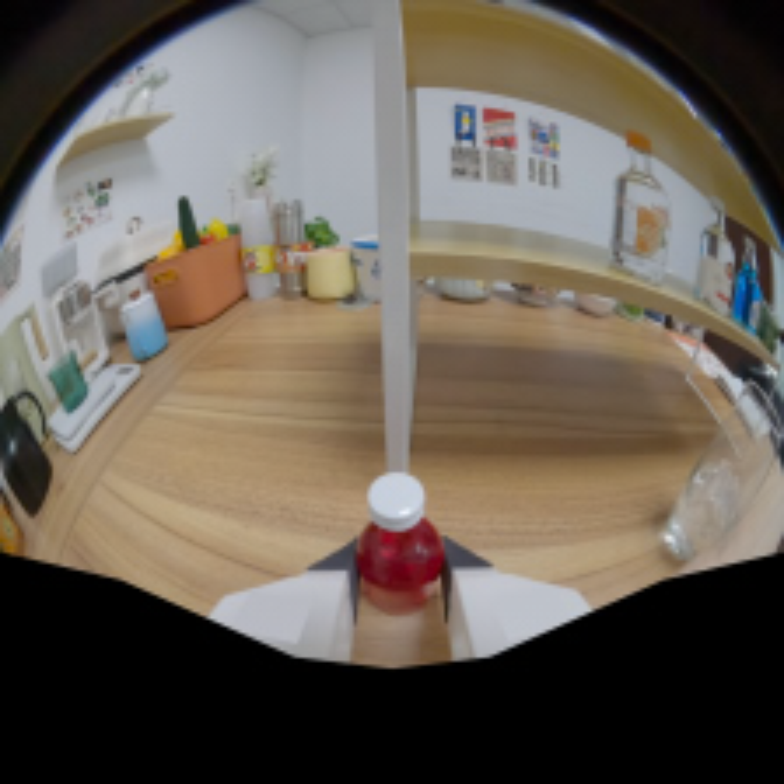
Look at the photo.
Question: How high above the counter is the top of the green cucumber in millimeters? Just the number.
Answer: 248

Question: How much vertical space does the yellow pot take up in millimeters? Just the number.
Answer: 92

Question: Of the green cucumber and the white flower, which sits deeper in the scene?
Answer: white flower

